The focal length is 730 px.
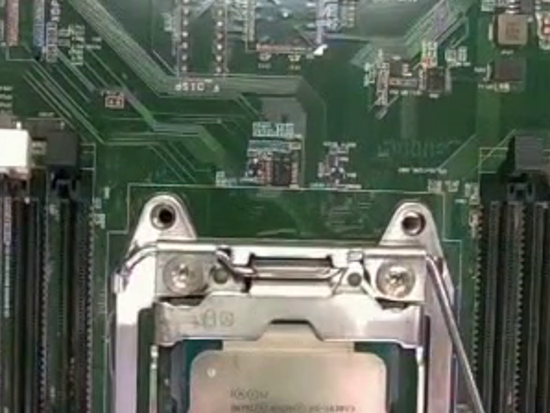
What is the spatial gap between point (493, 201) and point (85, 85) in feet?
0.310

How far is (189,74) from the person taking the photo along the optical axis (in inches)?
6.44

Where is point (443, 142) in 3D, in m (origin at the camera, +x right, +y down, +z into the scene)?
(0.038, -0.014, 0.168)

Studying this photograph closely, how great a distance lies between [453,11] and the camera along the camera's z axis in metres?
0.168

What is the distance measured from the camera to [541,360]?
0.167 meters

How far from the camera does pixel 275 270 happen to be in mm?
159

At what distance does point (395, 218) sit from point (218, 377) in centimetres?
5.3

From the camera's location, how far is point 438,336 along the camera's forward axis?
16.5cm

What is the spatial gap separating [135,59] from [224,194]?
1.41 inches

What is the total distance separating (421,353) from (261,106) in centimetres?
6.6

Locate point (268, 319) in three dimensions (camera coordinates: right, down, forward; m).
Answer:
(-0.001, 0.025, 0.157)

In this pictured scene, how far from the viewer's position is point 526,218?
0.541 feet

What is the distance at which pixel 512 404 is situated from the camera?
16.7 centimetres

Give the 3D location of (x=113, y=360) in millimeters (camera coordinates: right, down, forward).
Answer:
(-36, 34, 159)

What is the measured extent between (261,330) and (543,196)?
6.9 centimetres

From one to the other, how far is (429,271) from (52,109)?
0.299ft

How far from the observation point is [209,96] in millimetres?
164

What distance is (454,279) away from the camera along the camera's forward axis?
0.548ft
